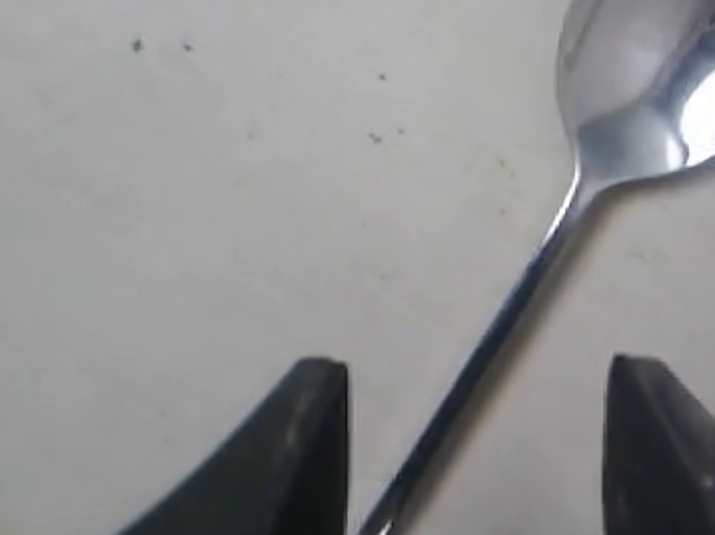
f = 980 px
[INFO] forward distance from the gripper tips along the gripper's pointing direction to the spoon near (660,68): 6 centimeters
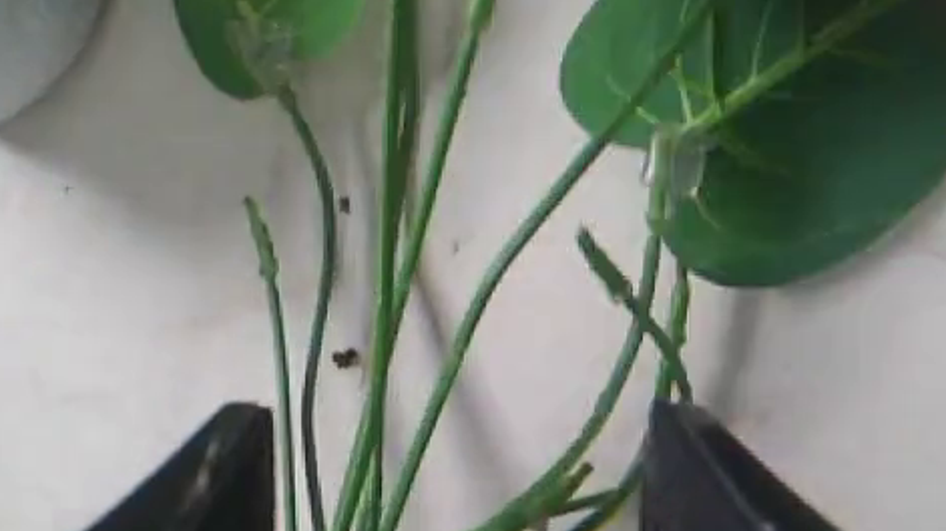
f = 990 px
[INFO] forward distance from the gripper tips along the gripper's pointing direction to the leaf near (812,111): 9 centimeters
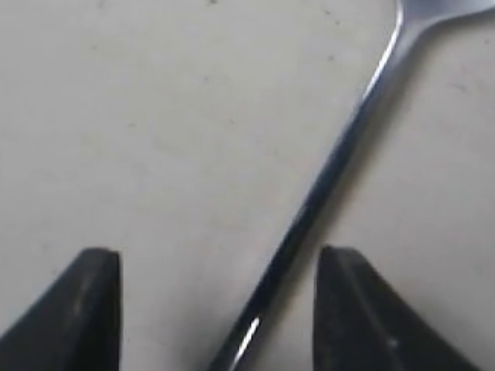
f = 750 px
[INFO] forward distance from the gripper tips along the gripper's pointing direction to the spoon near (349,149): 3 centimeters
